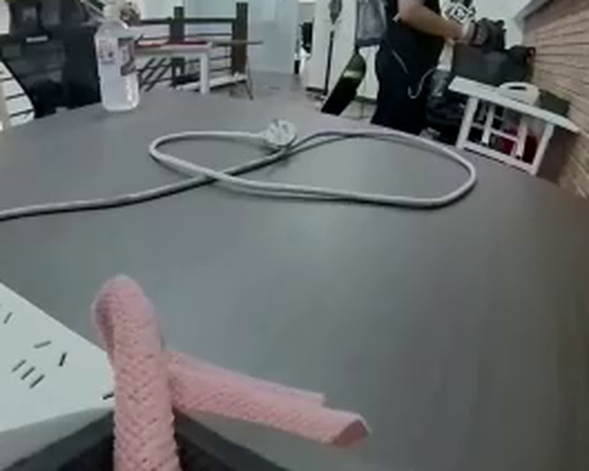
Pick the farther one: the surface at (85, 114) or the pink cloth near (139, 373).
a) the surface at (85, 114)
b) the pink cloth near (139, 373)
a
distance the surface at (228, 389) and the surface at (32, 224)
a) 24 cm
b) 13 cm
a
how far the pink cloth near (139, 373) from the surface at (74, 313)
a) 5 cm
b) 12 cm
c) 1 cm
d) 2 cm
b
